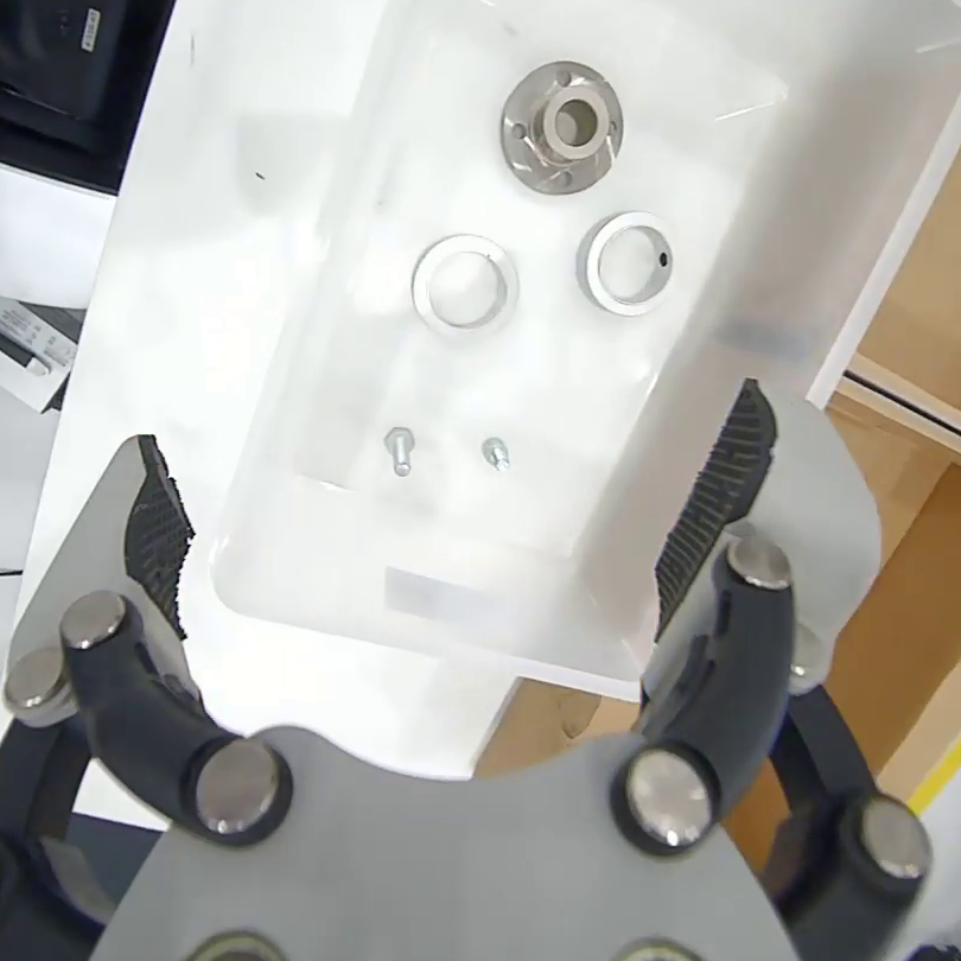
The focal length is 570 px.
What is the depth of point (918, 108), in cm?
20.3
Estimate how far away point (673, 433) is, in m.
0.288
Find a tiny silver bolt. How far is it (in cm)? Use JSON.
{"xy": [400, 443], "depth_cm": 29.6}
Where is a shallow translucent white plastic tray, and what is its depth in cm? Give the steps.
Pixel: (796, 69)
Edges: (342, 159), (861, 335)
Size in pixels = sqrt((861 - 342)^2 + (335 - 159)^2) = 548 px
Physical size ≈ 22.6 cm
Depth = focal length * physical size / size in pixels = 570 * 22.6 / 548 = 23.5 cm
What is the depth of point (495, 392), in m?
0.298
